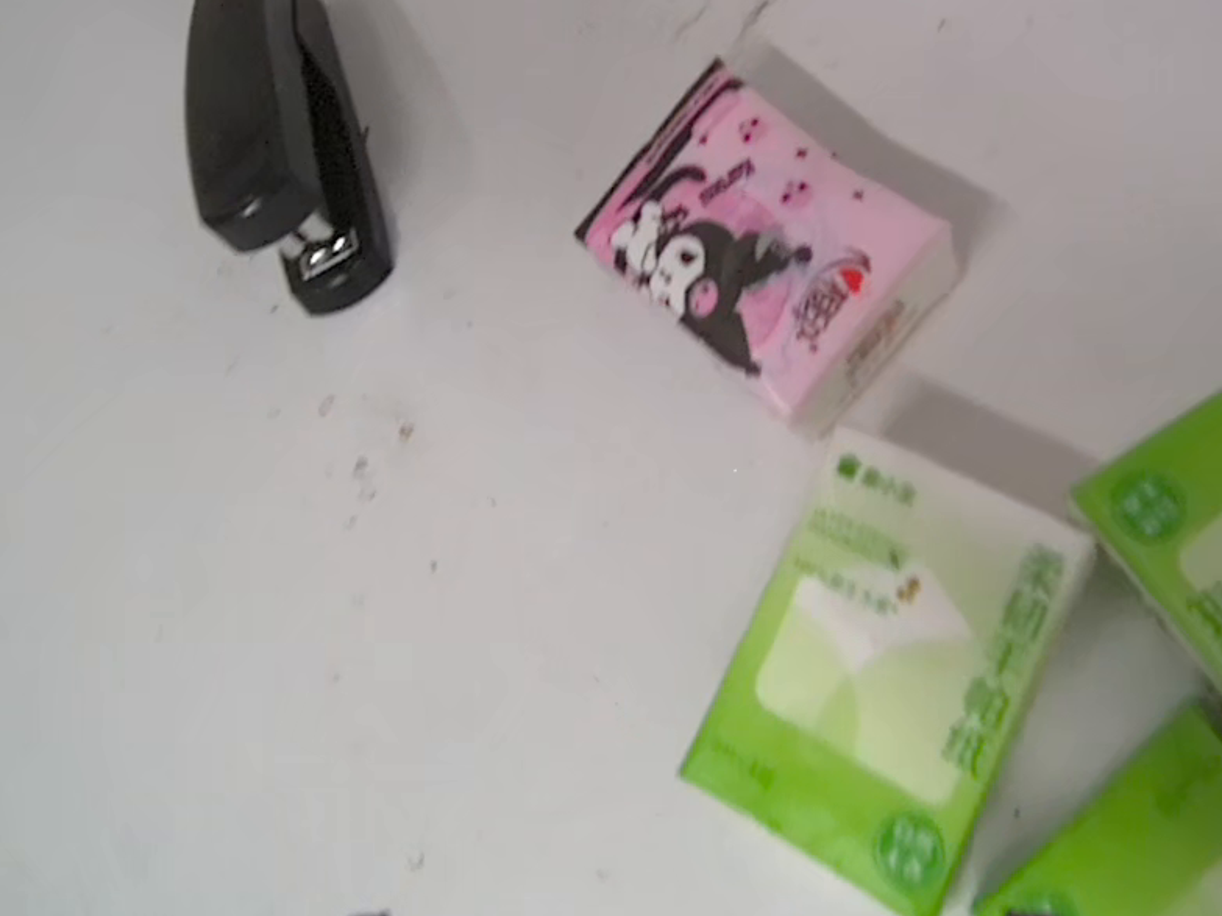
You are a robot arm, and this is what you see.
### how wide the green-white pocket tissue pack seen at x=918, y=598 is? I need it in mm. Roughly is fine. Return JSON.
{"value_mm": 50}

### Tell me the distance from the viewpoint to the green-white pocket tissue pack seen at x=918, y=598. I need it in mm. Roughly is fine. Return JSON.
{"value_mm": 195}

### Distance of the black stapler seen at x=273, y=124 from the lens? I need it in mm. Roughly is fine. Return JSON.
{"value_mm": 265}

